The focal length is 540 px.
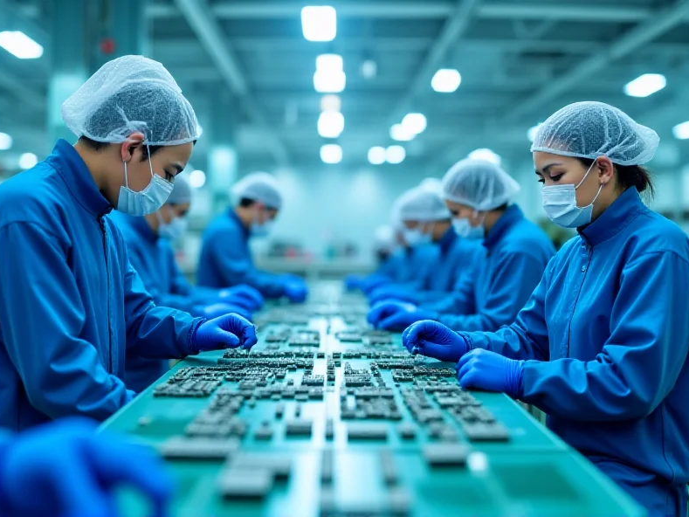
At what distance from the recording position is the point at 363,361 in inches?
85.1

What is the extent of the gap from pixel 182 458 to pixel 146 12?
4129mm

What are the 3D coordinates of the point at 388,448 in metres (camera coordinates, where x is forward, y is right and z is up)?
(1.22, 0.10, -0.43)

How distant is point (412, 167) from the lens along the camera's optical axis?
15.0m

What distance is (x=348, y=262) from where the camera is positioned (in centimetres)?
1017

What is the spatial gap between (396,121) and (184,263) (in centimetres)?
433

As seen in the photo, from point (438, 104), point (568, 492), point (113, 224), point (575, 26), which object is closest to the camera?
point (568, 492)

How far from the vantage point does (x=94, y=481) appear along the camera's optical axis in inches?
31.6

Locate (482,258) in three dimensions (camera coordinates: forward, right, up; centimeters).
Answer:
(339, 86, 0)

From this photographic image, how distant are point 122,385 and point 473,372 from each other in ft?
3.41

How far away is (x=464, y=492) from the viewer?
104 centimetres

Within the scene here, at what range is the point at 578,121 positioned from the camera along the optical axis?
186 centimetres

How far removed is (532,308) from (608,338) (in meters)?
0.47

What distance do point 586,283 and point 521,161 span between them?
12478 mm

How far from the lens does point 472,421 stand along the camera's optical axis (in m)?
1.37

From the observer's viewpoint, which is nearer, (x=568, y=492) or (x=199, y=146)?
(x=568, y=492)

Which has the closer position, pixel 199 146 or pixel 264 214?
pixel 264 214

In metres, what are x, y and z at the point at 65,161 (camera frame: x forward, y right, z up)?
(1.71, -0.88, 0.31)

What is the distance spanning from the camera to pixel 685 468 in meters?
1.59

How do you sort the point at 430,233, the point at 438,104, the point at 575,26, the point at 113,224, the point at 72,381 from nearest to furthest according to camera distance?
the point at 72,381, the point at 113,224, the point at 430,233, the point at 575,26, the point at 438,104

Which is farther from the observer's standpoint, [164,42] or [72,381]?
[164,42]

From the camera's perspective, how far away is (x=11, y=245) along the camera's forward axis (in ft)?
4.77

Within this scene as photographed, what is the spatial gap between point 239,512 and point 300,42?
6321 millimetres
